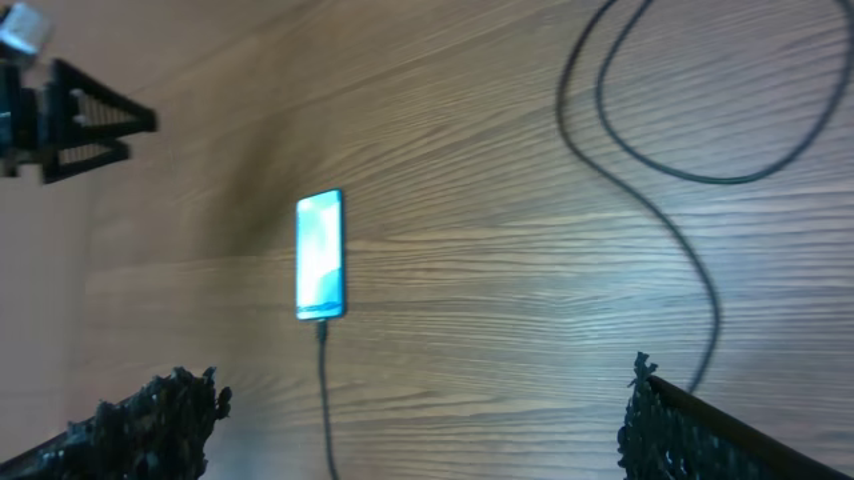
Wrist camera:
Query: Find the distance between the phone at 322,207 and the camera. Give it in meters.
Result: Around 0.547 meters
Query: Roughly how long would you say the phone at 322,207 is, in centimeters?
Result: Around 15.6 centimeters
